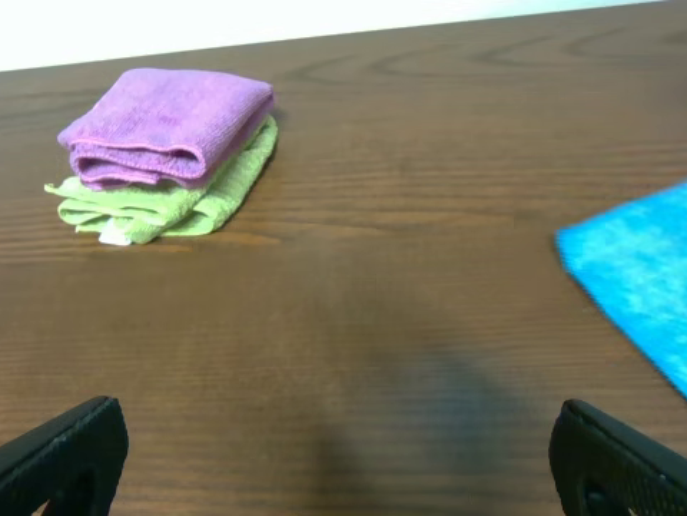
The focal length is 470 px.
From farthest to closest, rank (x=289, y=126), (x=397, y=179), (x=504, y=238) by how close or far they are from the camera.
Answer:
(x=289, y=126) → (x=397, y=179) → (x=504, y=238)

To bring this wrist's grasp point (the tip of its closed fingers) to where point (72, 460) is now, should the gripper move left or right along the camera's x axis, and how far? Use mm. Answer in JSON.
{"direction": "left", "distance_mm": 43}

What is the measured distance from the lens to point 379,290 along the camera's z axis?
0.282m

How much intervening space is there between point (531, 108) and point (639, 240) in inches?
6.72

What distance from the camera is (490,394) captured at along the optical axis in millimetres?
231

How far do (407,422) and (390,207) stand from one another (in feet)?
0.521

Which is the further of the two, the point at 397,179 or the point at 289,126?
the point at 289,126

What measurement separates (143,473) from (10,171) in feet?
1.079

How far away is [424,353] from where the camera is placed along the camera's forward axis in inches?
9.84

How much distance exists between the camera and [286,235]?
32.0 cm

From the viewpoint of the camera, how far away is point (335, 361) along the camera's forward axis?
0.821 feet

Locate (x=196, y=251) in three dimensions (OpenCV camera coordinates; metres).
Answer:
(-0.101, -0.004, 0.316)

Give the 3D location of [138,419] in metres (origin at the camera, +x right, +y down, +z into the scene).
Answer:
(-0.105, 0.082, 0.234)

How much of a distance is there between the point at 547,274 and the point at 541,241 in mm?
28

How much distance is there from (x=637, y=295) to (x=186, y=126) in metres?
0.290

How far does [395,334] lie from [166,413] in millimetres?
128

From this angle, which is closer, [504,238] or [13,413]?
[13,413]

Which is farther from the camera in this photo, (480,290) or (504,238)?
(504,238)

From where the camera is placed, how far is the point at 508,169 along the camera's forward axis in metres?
0.352

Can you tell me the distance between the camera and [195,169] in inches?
11.55

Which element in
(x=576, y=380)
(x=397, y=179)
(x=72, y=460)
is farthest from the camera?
(x=397, y=179)

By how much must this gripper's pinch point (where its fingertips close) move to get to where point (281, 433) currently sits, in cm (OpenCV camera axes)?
(-2.7, 5.1, 12.9)

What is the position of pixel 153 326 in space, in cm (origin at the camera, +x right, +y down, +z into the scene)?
(-11.3, 4.1, 27.5)

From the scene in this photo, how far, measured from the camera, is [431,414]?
0.226m

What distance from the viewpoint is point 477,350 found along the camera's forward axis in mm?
249

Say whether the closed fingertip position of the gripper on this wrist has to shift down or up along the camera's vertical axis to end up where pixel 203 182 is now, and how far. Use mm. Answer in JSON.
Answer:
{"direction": "up", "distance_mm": 84}

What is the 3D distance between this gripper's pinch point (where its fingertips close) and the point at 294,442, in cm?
13.9
